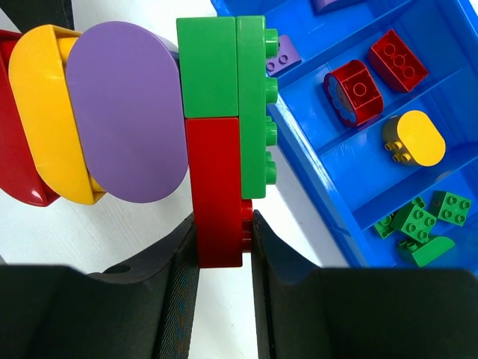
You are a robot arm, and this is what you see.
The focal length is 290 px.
Where should a robot be, right or left of the blue tray at <352, 181>, to push it away from the side edge of the picture it's nearest? Right
Put a dot at the midpoint of the red block at <390, 56> and the green brick at <206, 39>: is the red block at <390, 56> to the dot's left or right? Right
Which side of the yellow oval lego at <40, 52>, right or left as the camera sees it, would you poke so that it slides farther from the red block at <390, 56>? Right
Which should you avoid if you want the larger object, the green brick at <206, 39> or the red block at <390, 56>? The green brick
If the only one of the red block at <390, 56> and the green brick at <206, 39> left unmoved is the one nearest the lens, is the green brick at <206, 39> left unmoved? Yes
Would someone be mistaken to describe the red block at <390, 56> as bigger than the green brick at <206, 39>? No
